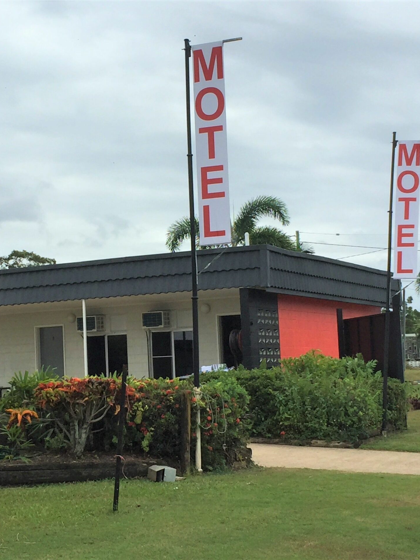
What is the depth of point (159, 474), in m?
9.625
